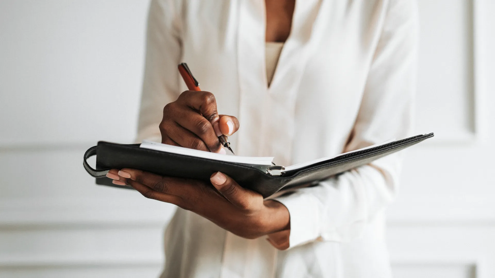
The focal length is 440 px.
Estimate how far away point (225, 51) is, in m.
0.684
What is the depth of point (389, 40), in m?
0.673
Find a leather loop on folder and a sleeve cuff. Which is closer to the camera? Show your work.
Leather loop on folder: pixel (89, 168), depth ~ 44.6 cm
Sleeve cuff: pixel (302, 217), depth ~ 58.2 cm
Depths: 44.6 < 58.2
Closer to the camera: leather loop on folder
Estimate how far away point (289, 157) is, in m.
0.657
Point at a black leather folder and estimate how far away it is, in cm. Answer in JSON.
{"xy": [234, 170], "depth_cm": 41.7}
